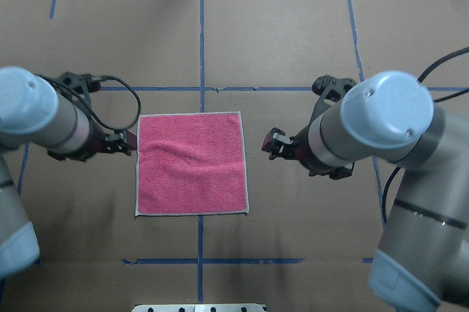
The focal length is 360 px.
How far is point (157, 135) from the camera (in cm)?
85.2
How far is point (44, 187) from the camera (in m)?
0.81
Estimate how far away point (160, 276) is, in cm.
74.4
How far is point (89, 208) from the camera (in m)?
0.79
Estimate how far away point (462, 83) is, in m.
0.91
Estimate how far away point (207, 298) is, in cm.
73.3
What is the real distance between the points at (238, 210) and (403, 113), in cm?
49.3
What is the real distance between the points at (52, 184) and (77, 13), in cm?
46.2
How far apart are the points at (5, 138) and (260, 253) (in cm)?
53.6
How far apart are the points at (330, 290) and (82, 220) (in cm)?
53.7
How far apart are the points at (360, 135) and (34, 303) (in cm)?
69.8
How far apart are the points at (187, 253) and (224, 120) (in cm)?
31.1
